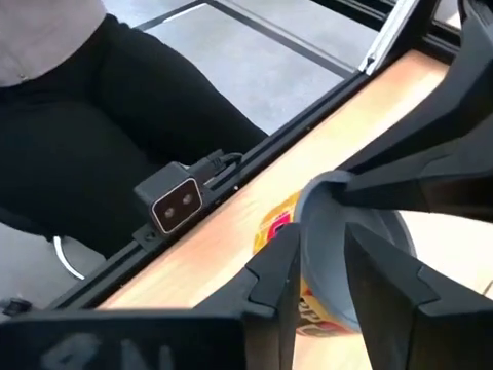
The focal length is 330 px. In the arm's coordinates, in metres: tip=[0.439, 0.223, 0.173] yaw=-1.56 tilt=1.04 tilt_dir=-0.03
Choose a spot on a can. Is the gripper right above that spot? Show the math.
Can: pixel (310, 209)
Where the gripper would land: (319, 266)
Error right in the picture: about -0.004 m
Error up in the picture: about 0.020 m
Picture right, in the arm's axes = (cos(yaw), sin(yaw)) = (cos(-1.56), sin(-1.56)) = (0.011, -1.000)
Picture up, in the arm's axes = (-sin(yaw), cos(yaw)) = (1.000, 0.011)
Move = error right * picture right + error up * picture up = -0.004 * (0.011, -1.000) + 0.020 * (1.000, 0.011) = (0.020, 0.004) m
New position = tip + move = (0.439, 0.223) + (0.020, 0.004) = (0.459, 0.227) m
Length of the move = sqrt(0.020^2 + 0.004^2) = 0.02040 m
Lined up (within 0.02 m)? 0.02040 >= 0.02, so no
